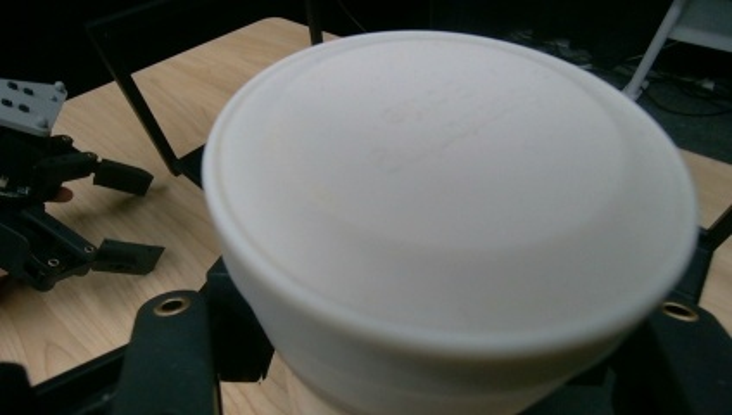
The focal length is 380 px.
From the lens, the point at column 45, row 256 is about twenty centimetres away.
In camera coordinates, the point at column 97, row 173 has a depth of twenty-eight centimetres.
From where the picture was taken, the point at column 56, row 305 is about twenty-four centimetres away.
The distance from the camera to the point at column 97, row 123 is thirty-nine centimetres.
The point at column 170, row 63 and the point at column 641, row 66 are one hundred seventy-five centimetres apart.
